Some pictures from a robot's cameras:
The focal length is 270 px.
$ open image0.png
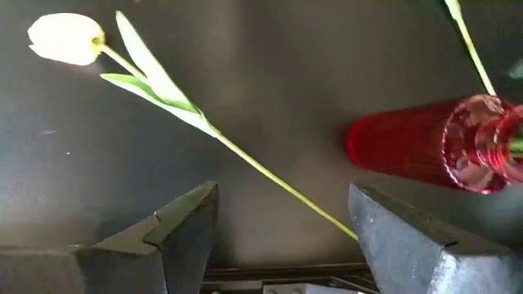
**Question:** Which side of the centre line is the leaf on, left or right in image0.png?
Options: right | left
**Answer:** left

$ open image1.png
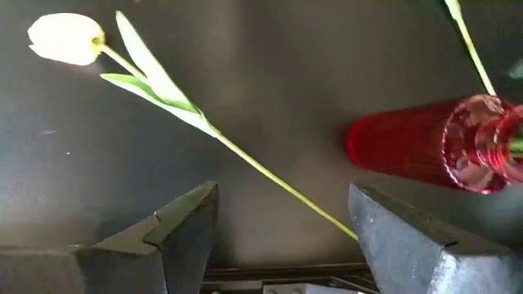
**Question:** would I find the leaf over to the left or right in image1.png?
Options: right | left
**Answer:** left

